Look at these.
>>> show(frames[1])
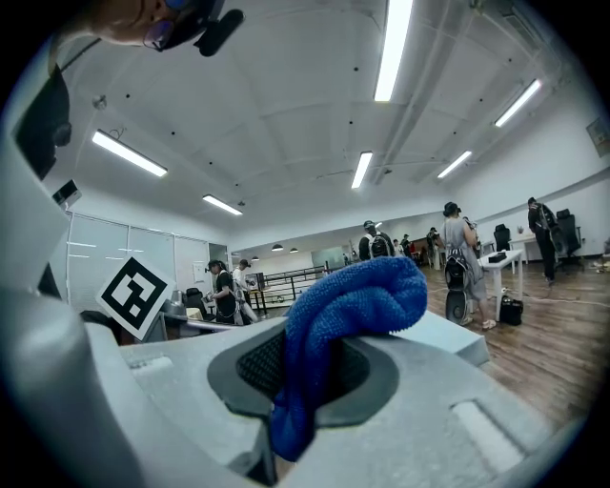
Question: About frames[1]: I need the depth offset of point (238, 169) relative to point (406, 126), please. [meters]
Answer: 1.02

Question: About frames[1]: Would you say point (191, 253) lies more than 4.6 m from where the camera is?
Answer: no

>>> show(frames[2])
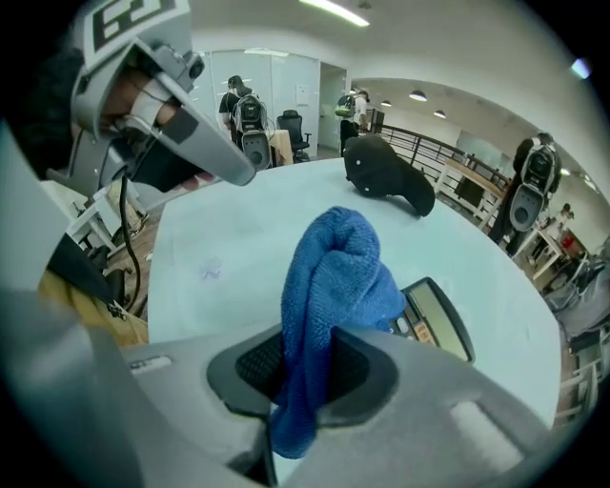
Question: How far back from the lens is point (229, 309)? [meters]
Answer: 0.15

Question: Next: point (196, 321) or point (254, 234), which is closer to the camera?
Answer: point (196, 321)

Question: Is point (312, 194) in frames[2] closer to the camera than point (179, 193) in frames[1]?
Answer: yes

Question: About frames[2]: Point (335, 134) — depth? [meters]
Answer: 3.38

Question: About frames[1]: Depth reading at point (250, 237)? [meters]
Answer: 4.56

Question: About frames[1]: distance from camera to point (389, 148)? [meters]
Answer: 2.74

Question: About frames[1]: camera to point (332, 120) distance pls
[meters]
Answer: 2.14

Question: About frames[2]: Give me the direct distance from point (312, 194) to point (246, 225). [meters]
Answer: 0.17

